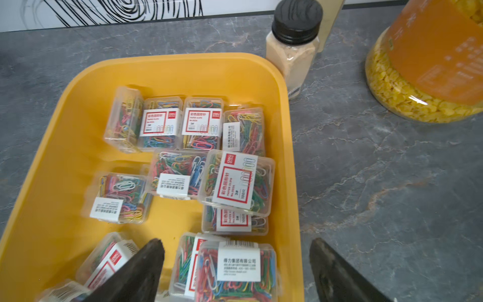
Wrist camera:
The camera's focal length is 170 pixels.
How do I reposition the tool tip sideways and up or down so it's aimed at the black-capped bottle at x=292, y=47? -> right by 0.051 m; up by 0.098 m
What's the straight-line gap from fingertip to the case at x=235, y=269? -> 0.060 m
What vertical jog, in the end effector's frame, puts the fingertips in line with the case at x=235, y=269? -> down by 0.056 m
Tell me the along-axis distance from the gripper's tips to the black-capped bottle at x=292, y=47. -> 0.118 m
